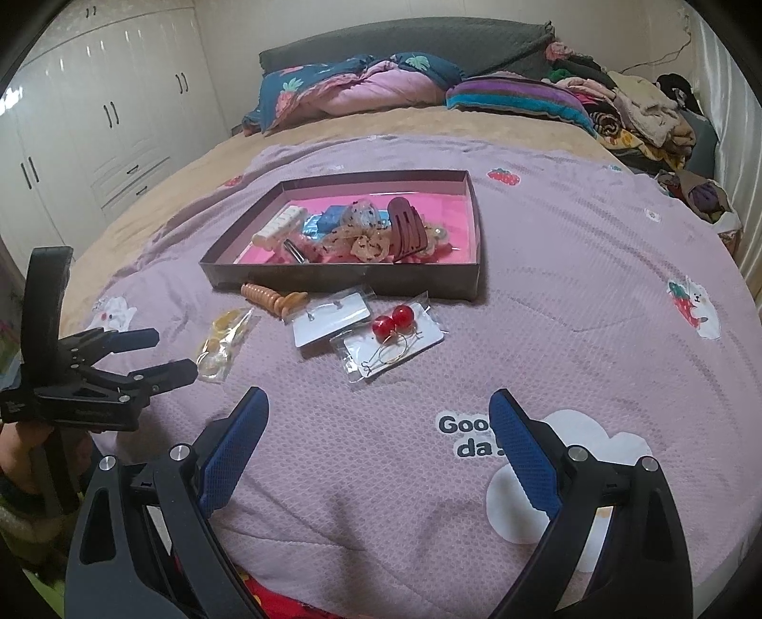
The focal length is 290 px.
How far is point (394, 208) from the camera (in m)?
0.292
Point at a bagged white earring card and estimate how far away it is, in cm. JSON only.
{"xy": [366, 353], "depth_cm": 22.2}
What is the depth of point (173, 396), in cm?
21.4
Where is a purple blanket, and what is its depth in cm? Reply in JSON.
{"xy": [361, 508], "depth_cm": 14.7}
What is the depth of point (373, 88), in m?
1.035
